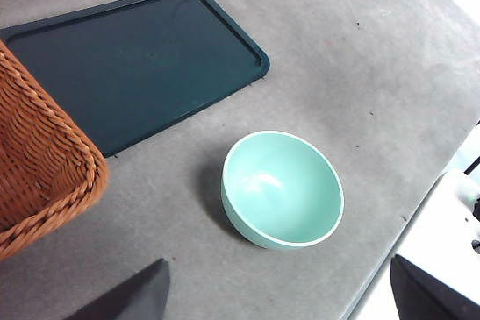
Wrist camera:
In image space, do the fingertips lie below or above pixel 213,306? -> In the photo, the fingertips are above pixel 213,306.
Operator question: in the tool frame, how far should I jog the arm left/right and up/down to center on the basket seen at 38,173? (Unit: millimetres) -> It's 195 mm to the left and 42 mm down.
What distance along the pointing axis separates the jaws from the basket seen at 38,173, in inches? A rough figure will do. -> 8 in more.
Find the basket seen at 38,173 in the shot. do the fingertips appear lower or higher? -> In the shot, the fingertips appear lower than the basket seen at 38,173.
